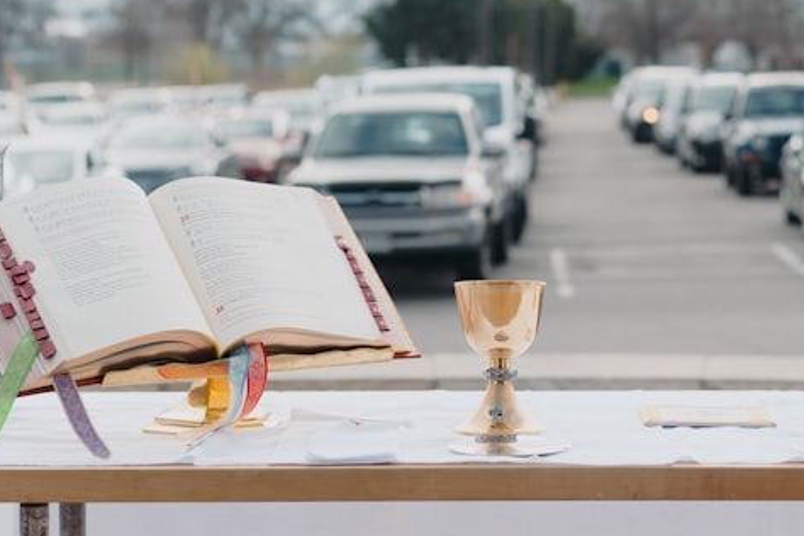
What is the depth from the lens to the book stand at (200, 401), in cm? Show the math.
Edge pixels: (144, 430), (272, 416)
Physical span parallel to the image plane: about 26.5 cm
Span in the image = sqrt((272 - 144)^2 + (430 - 416)^2) = 129 px
Focal length: about 1910 px
Distance = focal length * physical span / span in the image = 1910 * 26.5 / 129 = 392.4 cm
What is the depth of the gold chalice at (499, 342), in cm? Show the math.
Edge pixels: (506, 280), (506, 457)
Physical span parallel to the image plane: about 34.5 cm
Span in the image = 457 - 280 = 177 px
Distance = focal length * physical span / span in the image = 1910 * 34.5 / 177 = 372.3 cm
